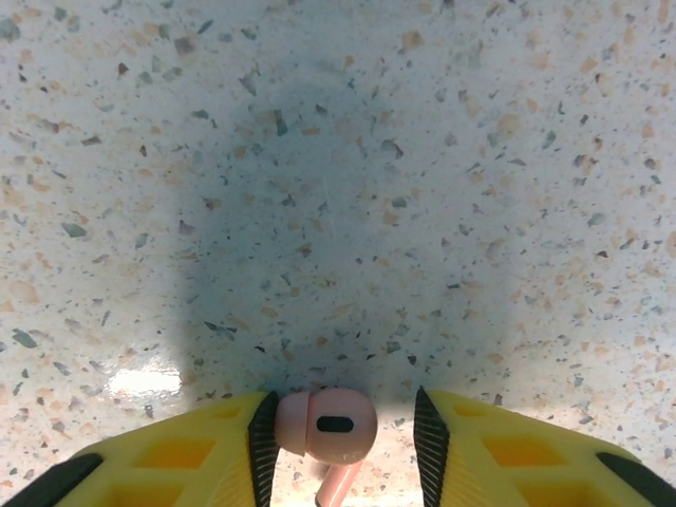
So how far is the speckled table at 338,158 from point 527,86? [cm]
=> Approximately 3.9 centimetres.
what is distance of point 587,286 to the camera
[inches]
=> The depth is 3.6 inches.
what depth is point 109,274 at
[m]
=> About 0.082 metres from the camera.
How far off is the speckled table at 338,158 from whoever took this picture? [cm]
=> Somewhere near 7.9 centimetres.
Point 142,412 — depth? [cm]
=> Somewhere near 9.1 centimetres.
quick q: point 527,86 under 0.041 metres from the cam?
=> No
